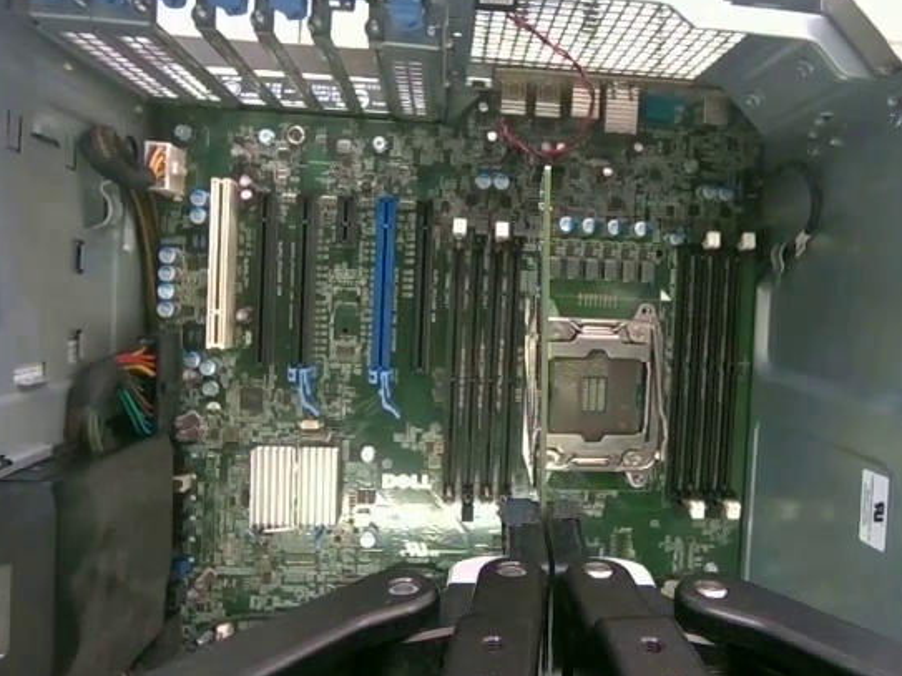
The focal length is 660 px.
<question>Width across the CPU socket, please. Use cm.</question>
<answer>The estimated width of the CPU socket is 6.3 centimeters.</answer>
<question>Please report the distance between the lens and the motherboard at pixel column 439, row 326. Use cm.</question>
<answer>Seen from the camera, the motherboard at pixel column 439, row 326 lies at a depth of 35.3 centimeters.</answer>
